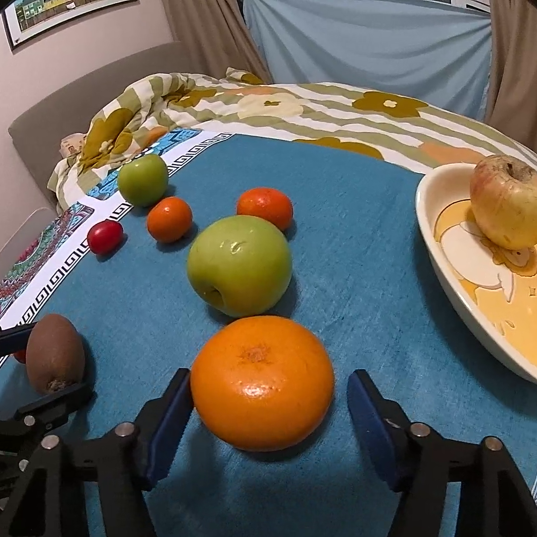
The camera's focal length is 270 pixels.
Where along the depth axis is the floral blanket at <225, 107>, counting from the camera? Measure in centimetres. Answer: The floral blanket at <225, 107> sits about 84.7cm away.
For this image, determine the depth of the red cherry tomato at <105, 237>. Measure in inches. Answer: Somewhere near 7.7in.
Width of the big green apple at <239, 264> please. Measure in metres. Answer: 0.052m wide.
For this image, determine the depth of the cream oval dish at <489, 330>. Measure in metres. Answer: It's about 0.093m away.
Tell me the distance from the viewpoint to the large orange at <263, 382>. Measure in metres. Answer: Approximately 0.087m.
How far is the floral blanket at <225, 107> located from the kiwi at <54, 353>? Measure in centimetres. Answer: They're about 107.4cm apart.
